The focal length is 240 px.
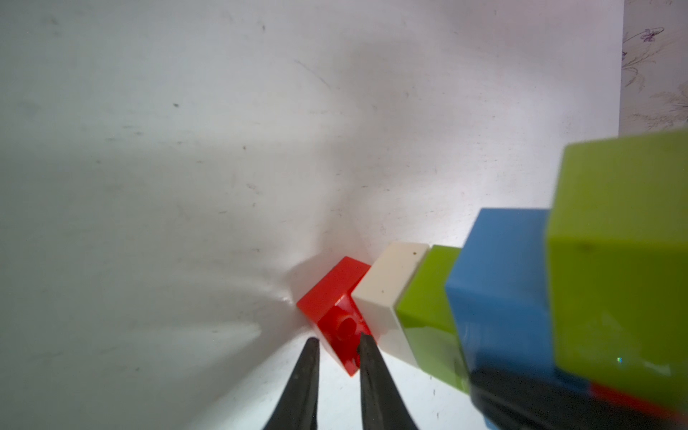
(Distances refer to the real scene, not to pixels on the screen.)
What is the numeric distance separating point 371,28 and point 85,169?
0.111m

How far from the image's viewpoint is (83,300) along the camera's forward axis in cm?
6.4

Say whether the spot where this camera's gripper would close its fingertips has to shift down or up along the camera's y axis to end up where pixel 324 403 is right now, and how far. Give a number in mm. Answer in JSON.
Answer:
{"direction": "down", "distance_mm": 30}

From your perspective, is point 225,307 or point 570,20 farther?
point 570,20

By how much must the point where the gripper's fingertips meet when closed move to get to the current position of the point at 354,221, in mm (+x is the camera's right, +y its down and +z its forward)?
(6, -47, 12)

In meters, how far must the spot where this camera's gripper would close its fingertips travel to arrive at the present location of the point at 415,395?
0.081

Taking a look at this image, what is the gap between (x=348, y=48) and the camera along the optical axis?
10.0 cm

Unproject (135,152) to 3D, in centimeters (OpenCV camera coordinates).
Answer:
(-5.7, -1.5, 6.7)

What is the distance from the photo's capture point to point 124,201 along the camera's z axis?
6.7cm

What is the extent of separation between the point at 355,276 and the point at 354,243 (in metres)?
0.017

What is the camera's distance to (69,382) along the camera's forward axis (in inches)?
2.51

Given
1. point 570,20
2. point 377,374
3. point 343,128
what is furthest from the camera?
point 570,20

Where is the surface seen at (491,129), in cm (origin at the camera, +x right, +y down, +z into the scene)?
(10.2, -5.2, 16.2)

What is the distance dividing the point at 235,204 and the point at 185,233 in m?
0.017

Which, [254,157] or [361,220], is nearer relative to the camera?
[254,157]

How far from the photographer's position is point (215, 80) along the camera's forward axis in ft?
0.248

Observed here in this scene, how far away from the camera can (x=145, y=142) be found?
68 millimetres

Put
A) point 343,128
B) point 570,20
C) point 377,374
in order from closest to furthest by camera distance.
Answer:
point 377,374, point 343,128, point 570,20

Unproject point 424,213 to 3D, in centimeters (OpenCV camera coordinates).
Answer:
(4.5, 0.0, 13.2)

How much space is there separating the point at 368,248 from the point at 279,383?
0.063m

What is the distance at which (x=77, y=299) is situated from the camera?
0.208 feet

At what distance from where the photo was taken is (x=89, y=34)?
61mm

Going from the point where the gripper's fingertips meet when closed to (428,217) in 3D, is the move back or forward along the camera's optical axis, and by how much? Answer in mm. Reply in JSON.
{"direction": "forward", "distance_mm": 39}

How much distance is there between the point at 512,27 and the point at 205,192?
8.60 inches

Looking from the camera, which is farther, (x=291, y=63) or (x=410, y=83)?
(x=410, y=83)

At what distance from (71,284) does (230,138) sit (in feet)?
0.181

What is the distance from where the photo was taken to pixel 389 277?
8.7 centimetres
